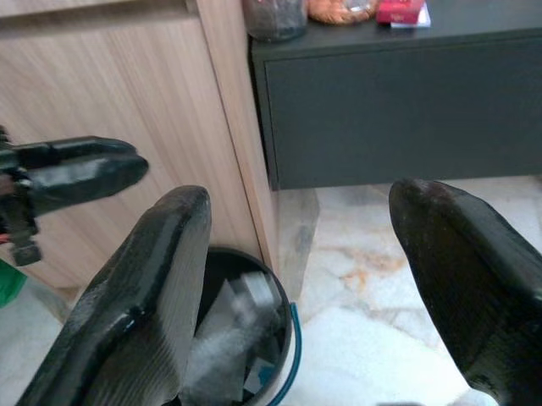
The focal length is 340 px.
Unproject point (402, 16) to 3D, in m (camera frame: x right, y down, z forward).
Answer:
(0.209, -0.282, 0.532)

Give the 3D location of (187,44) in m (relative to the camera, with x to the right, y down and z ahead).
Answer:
(-0.081, -0.158, 0.353)

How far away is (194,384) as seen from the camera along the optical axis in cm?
60.3

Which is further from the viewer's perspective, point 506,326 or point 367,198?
point 367,198

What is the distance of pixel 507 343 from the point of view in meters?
0.060

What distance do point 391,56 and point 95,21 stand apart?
1.381 feet

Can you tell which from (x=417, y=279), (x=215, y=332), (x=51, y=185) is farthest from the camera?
(x=215, y=332)

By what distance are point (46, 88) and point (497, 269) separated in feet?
1.532

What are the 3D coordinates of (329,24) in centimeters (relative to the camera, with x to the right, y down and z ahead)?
(10.4, -28.7, 56.9)

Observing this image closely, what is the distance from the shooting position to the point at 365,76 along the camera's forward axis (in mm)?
573

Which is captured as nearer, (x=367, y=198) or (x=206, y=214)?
(x=206, y=214)

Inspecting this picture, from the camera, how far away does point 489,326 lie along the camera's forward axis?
63 mm

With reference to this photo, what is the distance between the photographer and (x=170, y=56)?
14.31 inches

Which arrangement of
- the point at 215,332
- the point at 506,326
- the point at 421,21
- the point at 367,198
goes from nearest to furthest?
the point at 506,326
the point at 421,21
the point at 215,332
the point at 367,198

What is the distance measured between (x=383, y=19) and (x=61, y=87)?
1.543 ft

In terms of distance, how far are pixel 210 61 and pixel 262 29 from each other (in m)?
0.209

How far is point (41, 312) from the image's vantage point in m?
0.914

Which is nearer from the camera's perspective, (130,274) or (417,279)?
(130,274)

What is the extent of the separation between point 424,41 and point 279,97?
0.790ft

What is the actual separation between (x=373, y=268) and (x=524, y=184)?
0.487 meters

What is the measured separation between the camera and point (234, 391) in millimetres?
615

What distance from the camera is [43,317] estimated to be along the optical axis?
2.965 ft

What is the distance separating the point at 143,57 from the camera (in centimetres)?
36.5
